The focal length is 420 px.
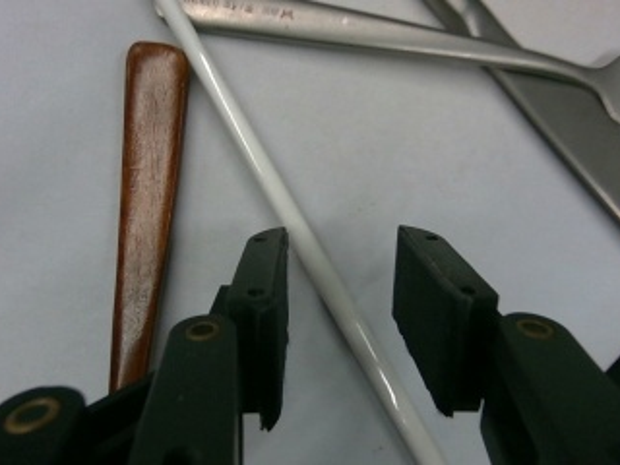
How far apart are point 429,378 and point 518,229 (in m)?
0.069

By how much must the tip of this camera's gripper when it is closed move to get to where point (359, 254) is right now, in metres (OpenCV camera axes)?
(0.005, -0.001, 0.009)

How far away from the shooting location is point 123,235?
4.31 inches

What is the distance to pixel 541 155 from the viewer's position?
13.0cm

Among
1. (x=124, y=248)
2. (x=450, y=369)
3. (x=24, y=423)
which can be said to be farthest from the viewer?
(x=124, y=248)

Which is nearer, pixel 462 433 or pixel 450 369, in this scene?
pixel 450 369

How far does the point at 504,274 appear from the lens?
5.07 inches

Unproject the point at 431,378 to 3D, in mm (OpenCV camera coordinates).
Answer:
(24, 29, 82)

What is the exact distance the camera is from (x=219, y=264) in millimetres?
117

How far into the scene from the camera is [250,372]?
0.232 feet

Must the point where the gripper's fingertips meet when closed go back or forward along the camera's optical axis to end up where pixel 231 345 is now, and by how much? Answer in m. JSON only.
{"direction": "back", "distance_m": 0.050}

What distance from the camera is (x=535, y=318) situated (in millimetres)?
71

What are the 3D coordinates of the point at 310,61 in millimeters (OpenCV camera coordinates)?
(0, -49, 121)

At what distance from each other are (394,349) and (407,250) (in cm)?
4.5

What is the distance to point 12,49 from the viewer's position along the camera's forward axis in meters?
0.111

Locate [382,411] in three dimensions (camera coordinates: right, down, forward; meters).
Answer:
(0.021, 0.053, 0.124)

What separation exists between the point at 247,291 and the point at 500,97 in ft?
0.338

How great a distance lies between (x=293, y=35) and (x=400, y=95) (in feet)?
0.116

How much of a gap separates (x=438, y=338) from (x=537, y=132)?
8.7 centimetres

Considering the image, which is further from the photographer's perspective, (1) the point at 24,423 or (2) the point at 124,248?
(2) the point at 124,248

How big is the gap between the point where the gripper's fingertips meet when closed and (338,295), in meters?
0.013

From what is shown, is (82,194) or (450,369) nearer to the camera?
(450,369)

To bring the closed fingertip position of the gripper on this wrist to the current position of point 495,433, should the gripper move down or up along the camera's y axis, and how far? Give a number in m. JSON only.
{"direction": "down", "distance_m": 0.026}

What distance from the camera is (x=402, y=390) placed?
4.90 inches

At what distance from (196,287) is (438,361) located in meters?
0.068

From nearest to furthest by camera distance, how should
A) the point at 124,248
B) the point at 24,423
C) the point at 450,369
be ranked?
the point at 24,423 → the point at 450,369 → the point at 124,248

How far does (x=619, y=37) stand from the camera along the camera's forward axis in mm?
133
